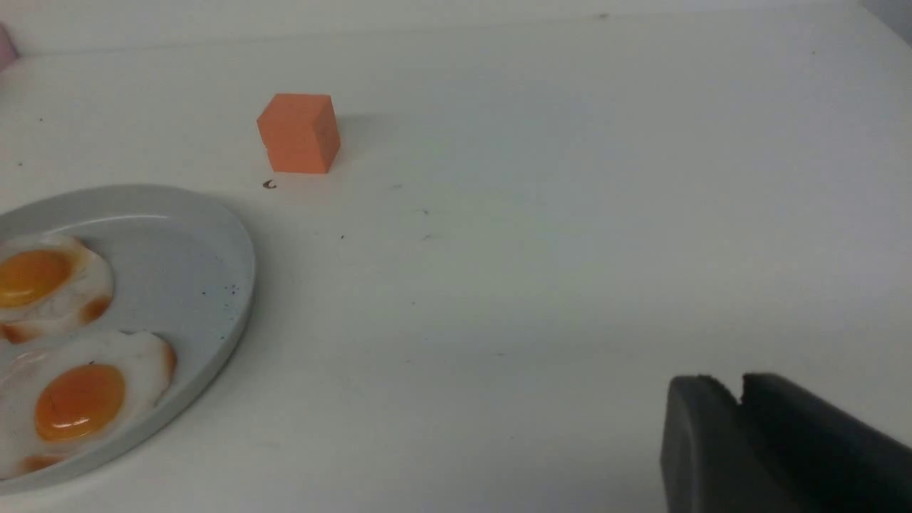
Two claims: the orange cube @ (296, 122) is to the left of the fried egg @ (55, 275), or the orange cube @ (296, 122) is to the right of the fried egg @ (55, 275), from the camera's view. Which direction appears in the true claim: right or left? Format: JSON
Answer: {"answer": "right"}
If this photo were flipped top-to-bottom, would the orange cube @ (296, 122) appear to the right or left of the fried egg @ (55, 275)? Format: JSON
Answer: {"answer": "right"}
